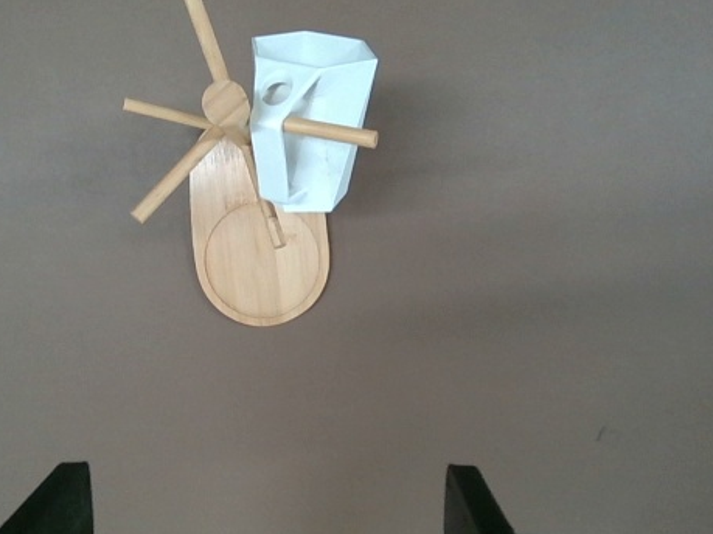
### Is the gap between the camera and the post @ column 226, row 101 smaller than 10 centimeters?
No.

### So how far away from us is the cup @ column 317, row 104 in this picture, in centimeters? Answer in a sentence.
Relative to the camera, the cup @ column 317, row 104 sits at a depth of 36.0 centimeters.

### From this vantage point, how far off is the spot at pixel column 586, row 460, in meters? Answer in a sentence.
In this image, the depth of the spot at pixel column 586, row 460 is roughly 0.697 meters.

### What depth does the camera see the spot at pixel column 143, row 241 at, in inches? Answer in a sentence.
The depth of the spot at pixel column 143, row 241 is 23.8 inches.

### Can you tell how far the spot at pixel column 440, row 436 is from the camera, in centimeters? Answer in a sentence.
The spot at pixel column 440, row 436 sits 67.2 centimeters from the camera.

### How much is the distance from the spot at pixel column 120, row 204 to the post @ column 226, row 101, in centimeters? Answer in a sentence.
The direct distance between the spot at pixel column 120, row 204 and the post @ column 226, row 101 works out to 33.5 centimeters.

